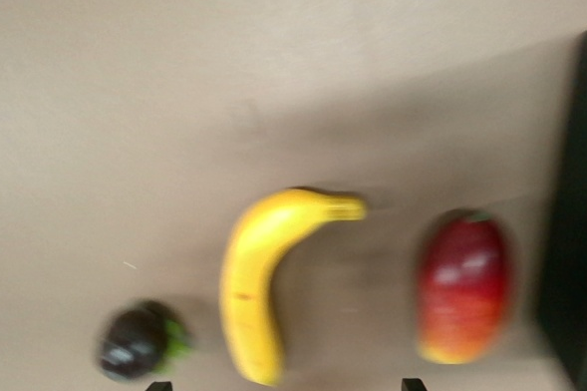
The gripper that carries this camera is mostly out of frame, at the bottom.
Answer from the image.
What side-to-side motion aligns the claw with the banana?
9 mm left
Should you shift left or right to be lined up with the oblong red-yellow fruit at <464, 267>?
right
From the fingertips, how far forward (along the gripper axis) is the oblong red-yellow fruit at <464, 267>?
about 86 mm
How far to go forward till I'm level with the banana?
about 108 mm
